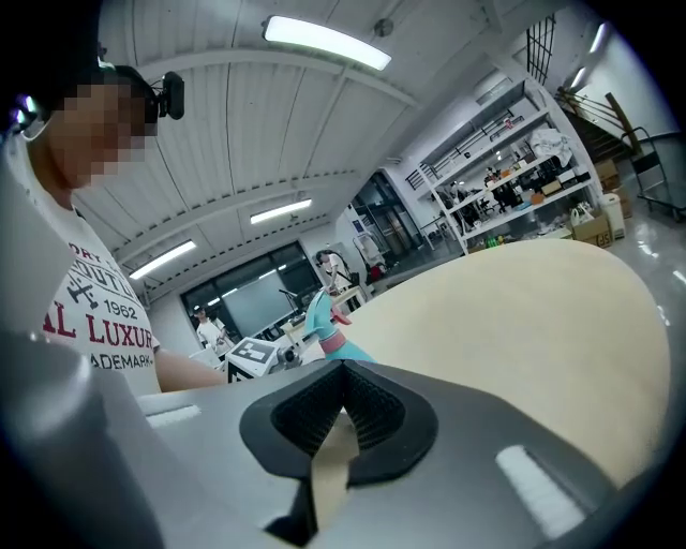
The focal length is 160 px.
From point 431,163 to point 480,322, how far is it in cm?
289.8

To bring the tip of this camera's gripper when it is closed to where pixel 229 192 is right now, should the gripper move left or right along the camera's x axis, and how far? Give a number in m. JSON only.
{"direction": "left", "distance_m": 1.692}

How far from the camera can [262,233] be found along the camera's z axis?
3727mm

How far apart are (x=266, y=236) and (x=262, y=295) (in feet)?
5.160

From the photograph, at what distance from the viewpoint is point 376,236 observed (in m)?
5.583

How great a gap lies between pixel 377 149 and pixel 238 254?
3995 mm

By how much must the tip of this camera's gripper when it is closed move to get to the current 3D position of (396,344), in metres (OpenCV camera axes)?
(0.147, 0.122, 0.297)

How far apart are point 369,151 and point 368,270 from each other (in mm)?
3318

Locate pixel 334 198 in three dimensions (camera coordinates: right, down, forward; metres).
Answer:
(-0.223, -2.157, 4.103)

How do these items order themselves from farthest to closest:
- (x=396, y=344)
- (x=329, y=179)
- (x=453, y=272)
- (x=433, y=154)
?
(x=329, y=179) → (x=433, y=154) → (x=453, y=272) → (x=396, y=344)

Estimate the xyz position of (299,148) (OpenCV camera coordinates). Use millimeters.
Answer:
(-637, -1907, 1954)

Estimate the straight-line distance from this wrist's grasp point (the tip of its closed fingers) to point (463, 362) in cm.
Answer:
25.2

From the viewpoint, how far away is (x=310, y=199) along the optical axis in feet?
9.600

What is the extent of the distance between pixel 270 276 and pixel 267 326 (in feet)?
4.409

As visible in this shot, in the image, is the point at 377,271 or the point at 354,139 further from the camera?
the point at 377,271

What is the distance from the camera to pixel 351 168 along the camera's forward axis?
10.205 ft

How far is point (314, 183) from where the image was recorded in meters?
2.779

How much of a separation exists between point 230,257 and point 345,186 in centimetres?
337.3

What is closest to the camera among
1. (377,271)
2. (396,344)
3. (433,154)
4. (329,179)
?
(396,344)

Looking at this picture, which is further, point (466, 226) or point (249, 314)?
point (249, 314)

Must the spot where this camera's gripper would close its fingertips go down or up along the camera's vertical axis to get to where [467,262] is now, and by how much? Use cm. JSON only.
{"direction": "up", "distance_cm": 12.6}

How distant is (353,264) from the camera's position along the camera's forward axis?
506.5cm

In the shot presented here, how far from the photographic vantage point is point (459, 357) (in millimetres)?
235

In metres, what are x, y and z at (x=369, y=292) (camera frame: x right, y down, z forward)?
(0.804, 0.410, 4.962)

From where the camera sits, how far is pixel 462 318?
0.326m

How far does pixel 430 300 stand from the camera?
515 mm

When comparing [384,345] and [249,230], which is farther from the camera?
[249,230]
